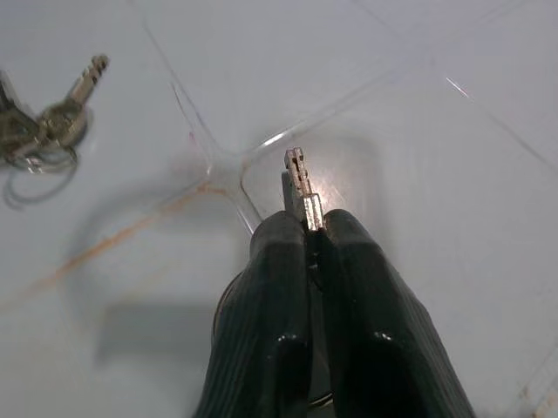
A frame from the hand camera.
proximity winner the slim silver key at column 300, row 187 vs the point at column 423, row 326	the point at column 423, row 326
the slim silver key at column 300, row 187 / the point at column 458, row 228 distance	2.0 inches
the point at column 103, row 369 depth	3.6 inches
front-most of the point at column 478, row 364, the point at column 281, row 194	the point at column 478, row 364
